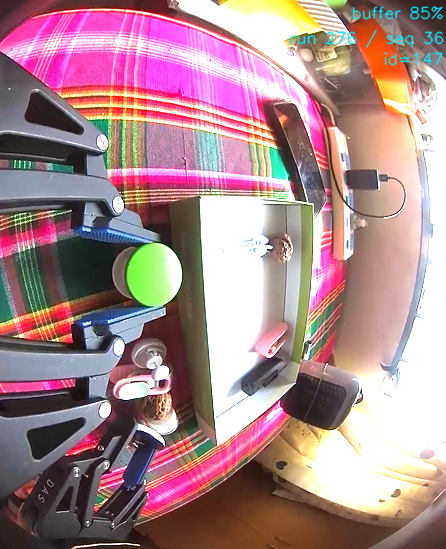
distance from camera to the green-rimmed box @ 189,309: 14 cm.
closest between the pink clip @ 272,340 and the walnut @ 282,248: The walnut.
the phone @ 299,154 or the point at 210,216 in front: The point at 210,216.
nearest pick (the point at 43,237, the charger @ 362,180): The point at 43,237.
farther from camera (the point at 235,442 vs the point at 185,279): The point at 235,442.
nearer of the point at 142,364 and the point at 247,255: The point at 142,364.
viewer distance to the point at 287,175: 22 cm.
